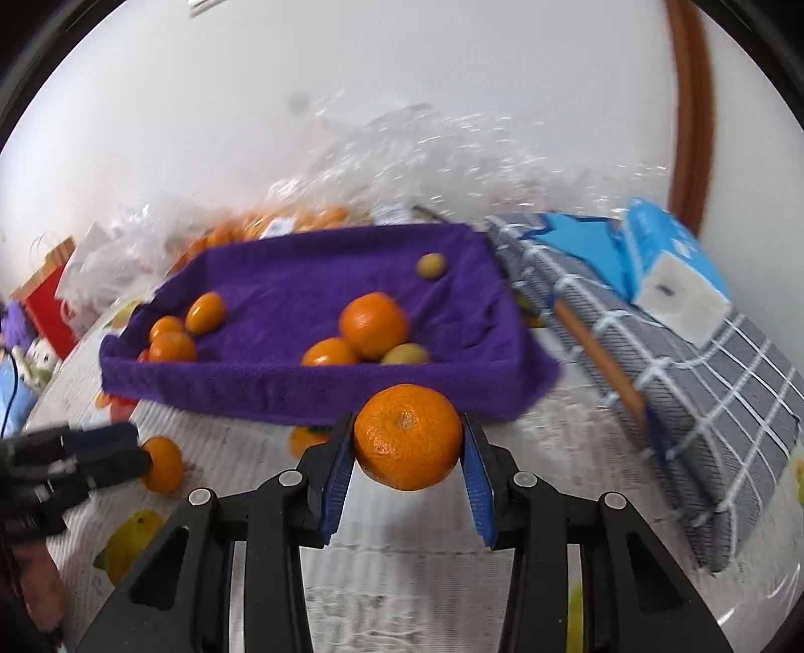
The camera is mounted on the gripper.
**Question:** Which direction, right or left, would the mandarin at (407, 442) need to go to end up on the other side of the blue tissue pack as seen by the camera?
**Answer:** right

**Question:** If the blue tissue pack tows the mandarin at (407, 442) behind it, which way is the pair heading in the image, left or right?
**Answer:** right

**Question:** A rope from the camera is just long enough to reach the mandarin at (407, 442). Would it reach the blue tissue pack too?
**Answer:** no

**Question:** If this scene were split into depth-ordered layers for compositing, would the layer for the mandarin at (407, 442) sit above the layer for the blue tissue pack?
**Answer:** yes

